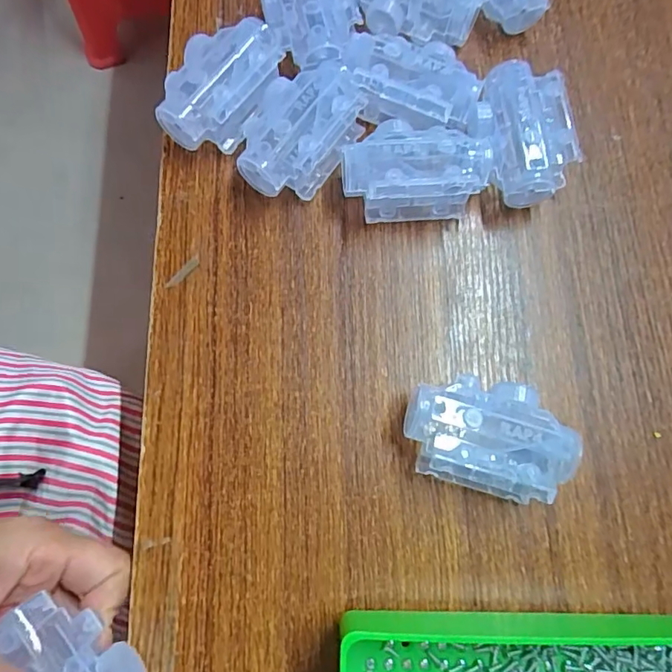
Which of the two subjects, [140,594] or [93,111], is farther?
[93,111]

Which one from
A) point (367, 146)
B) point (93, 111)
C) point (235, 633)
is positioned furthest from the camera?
point (93, 111)

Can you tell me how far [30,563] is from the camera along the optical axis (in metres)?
0.192

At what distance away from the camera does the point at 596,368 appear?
0.237 meters

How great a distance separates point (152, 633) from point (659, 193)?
1.049ft

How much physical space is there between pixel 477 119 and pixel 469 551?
0.661ft

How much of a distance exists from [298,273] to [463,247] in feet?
0.274

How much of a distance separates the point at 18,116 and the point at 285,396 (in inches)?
52.18

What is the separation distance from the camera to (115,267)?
1.228 m

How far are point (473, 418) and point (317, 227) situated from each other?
0.119 metres

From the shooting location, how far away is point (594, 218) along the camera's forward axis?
25.6 centimetres

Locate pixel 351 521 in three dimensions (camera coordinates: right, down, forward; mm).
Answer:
(7, 81, 215)

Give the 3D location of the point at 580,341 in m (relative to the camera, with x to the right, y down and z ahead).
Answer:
(0.118, 0.003, 0.240)

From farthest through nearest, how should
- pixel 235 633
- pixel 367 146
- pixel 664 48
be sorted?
1. pixel 664 48
2. pixel 367 146
3. pixel 235 633

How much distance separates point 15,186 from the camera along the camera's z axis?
48.86 inches

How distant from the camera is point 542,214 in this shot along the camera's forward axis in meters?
0.255

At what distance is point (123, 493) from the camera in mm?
281

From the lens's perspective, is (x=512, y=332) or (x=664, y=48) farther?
(x=664, y=48)

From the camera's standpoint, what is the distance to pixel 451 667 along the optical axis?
7.55 inches

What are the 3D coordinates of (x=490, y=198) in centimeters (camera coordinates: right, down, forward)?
(7.9, -7.1, 25.5)

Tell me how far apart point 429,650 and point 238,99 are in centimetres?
25.0

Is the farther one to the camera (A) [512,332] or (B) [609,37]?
(B) [609,37]

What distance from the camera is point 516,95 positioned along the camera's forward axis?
239 mm
